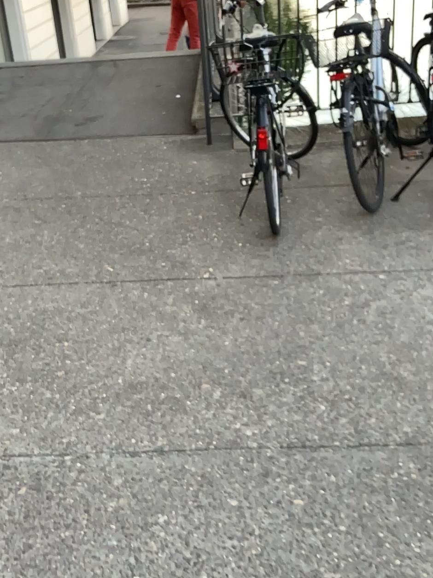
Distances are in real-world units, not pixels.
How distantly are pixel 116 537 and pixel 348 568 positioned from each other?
22.6 inches

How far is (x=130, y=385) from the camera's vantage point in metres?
2.51

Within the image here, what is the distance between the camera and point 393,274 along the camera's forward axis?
3127 millimetres

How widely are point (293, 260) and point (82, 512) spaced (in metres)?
1.63

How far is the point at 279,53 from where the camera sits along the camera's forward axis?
3.46 meters

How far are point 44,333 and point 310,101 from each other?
5.88 ft

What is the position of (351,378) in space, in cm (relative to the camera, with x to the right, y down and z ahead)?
(45, 29, 248)

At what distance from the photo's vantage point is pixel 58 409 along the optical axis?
7.89ft

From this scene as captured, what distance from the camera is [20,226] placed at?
384 cm

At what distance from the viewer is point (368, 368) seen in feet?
8.28

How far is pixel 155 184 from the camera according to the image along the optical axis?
14.2 feet

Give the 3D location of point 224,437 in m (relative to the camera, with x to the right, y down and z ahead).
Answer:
(0.02, 0.44, 2.25)

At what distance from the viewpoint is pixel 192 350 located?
8.77ft

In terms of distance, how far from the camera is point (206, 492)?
2.05 meters

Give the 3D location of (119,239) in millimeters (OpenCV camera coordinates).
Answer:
(-468, -238, 3594)

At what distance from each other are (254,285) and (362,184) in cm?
130
